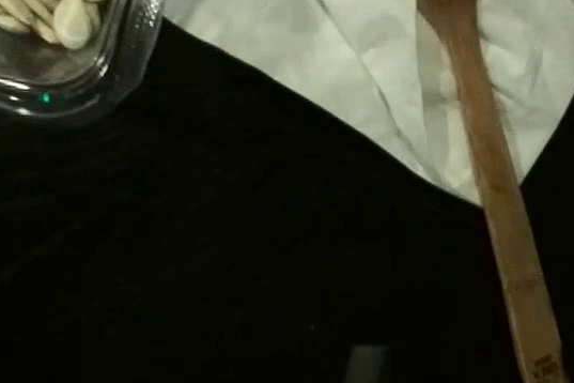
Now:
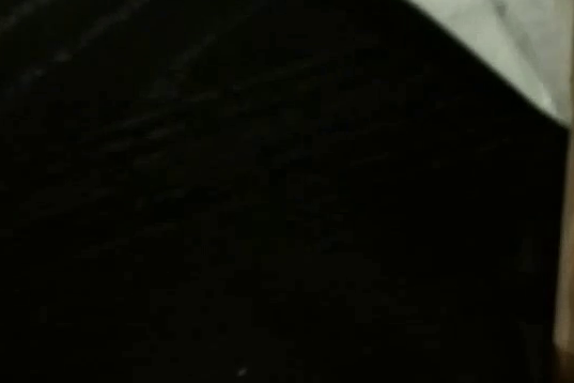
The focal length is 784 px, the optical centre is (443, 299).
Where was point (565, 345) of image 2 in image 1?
moved
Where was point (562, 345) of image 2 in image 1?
moved
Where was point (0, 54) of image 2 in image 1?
[188, 189]
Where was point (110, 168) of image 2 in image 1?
[241, 236]
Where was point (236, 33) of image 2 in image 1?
[300, 167]
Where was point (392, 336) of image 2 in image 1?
[385, 303]
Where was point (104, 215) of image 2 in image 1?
[238, 260]
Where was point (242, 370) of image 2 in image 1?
[310, 331]
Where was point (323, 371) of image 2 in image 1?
[352, 326]
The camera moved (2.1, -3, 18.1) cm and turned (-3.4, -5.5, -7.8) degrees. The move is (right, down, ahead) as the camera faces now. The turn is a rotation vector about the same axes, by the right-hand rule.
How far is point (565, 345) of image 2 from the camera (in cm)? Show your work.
Same point in image 1: it moved, so can't triangulate
Estimated depth: about 14.8 cm
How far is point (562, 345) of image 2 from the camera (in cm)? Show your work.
Same point in image 1: it moved, so can't triangulate
Estimated depth: about 14.9 cm
